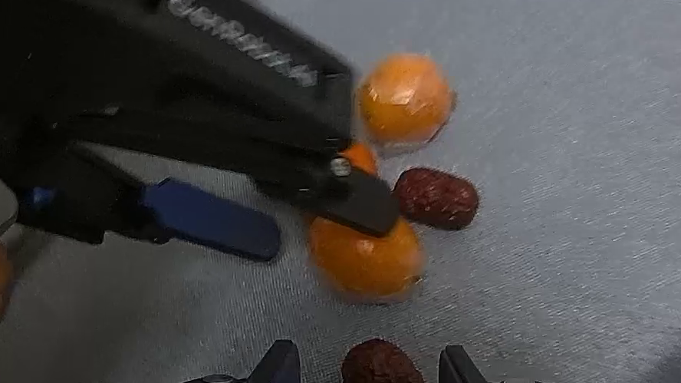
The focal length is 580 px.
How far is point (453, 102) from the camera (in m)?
0.262
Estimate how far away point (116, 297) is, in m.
0.241
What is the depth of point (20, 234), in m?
0.251
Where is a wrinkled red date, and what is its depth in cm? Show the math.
Location: (432, 197)
Opposite edges: (429, 225), (442, 172)
Size in the image = sqrt((442 - 429)^2 + (225 - 172)^2) = 55 px
Physical size ≈ 2.1 cm
Distance = focal length * physical size / size in the image = 580 * 2.1 / 55 = 22.1 cm
